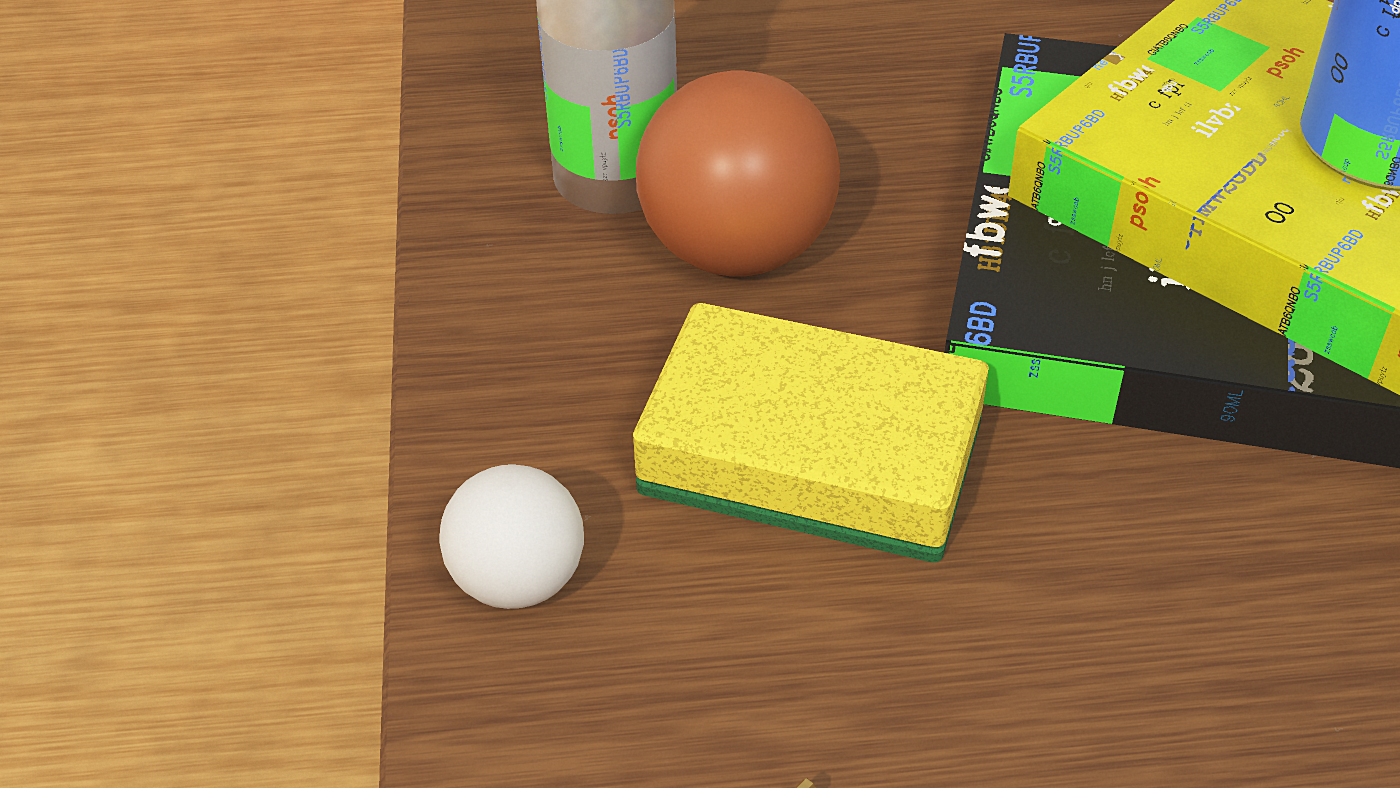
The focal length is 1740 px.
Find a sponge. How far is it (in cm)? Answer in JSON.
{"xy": [812, 430], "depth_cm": 50.0}
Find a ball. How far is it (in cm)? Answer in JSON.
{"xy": [737, 173], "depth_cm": 53.7}
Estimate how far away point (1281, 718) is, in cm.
46.2
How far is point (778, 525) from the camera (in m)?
0.508
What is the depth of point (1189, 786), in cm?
44.8
